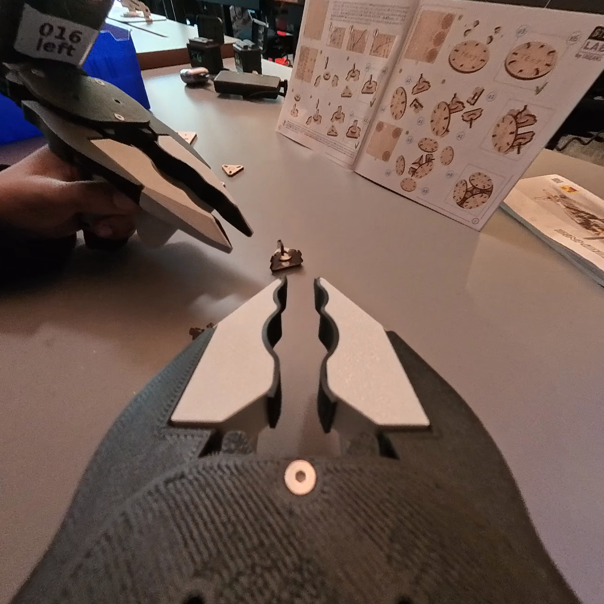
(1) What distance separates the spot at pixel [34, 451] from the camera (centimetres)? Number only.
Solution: 14.7
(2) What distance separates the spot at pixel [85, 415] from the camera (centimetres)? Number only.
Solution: 16.0
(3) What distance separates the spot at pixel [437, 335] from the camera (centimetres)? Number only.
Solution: 20.3
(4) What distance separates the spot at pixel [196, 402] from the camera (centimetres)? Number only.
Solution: 6.8
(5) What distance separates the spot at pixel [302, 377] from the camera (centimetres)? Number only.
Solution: 18.0
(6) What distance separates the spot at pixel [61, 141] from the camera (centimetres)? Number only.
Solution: 14.4
